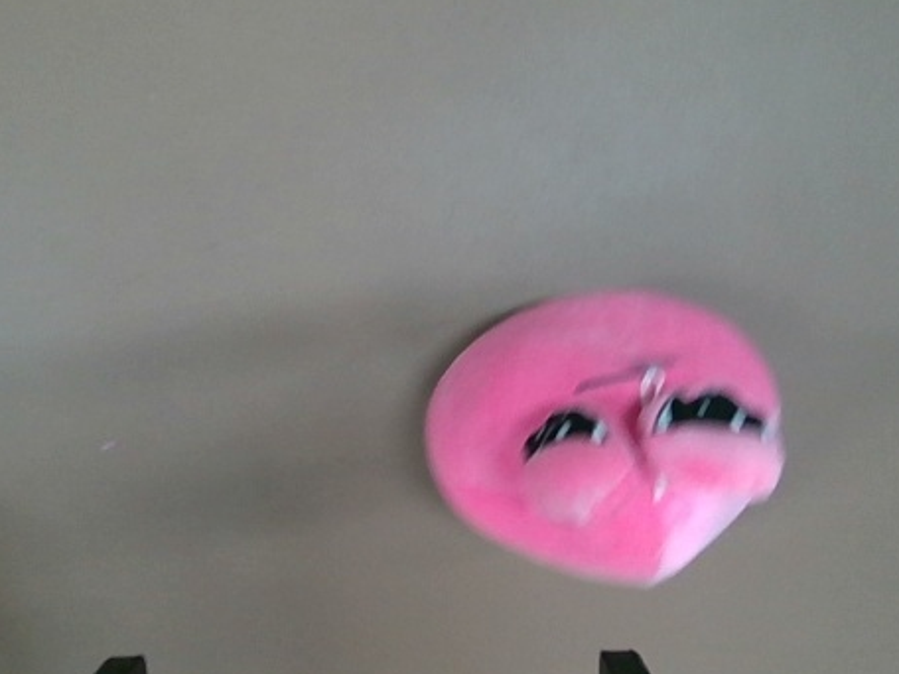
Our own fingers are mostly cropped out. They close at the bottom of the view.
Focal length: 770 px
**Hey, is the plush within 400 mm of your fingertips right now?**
Yes

